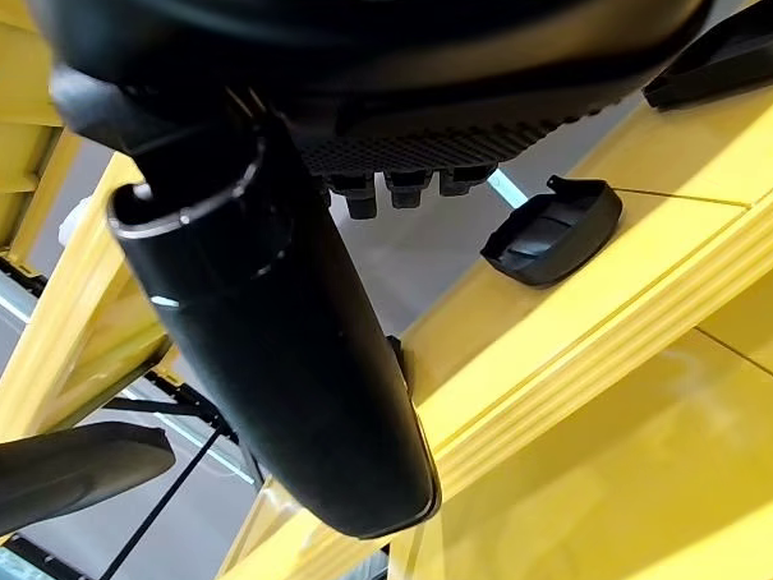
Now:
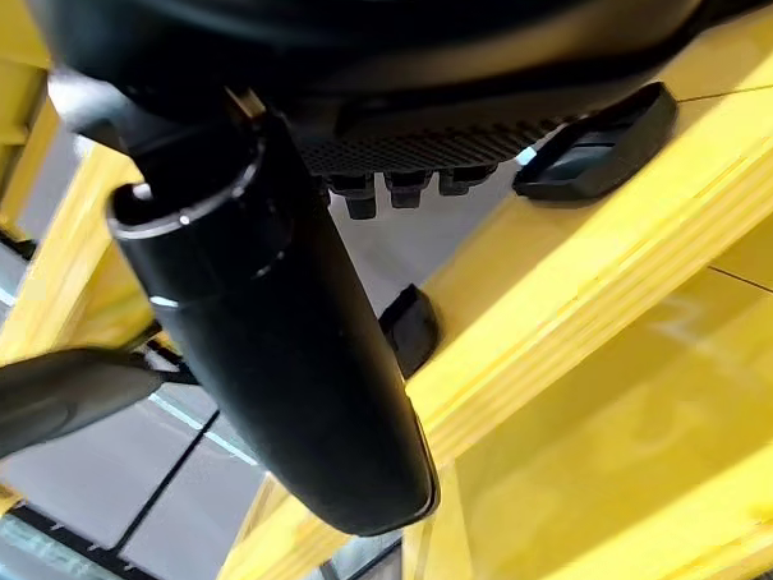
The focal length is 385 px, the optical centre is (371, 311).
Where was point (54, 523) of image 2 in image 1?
[47, 554]
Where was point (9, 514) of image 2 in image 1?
[4, 547]
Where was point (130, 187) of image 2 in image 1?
on the gripper
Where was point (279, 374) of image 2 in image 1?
on the gripper
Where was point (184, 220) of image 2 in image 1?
on the gripper
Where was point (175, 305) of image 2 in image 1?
on the gripper
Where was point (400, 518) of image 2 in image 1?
on the gripper
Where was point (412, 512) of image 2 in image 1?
on the gripper
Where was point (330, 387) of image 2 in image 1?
on the gripper
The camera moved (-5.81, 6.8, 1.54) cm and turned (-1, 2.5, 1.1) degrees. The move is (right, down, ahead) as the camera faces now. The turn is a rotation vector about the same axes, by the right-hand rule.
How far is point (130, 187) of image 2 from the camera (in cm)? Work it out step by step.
Same point in image 1: it moves with the camera, so can't triangulate
Depth ≈ 5.5 cm
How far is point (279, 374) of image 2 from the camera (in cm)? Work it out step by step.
Same point in image 1: it moves with the camera, so can't triangulate
Depth ≈ 6.1 cm
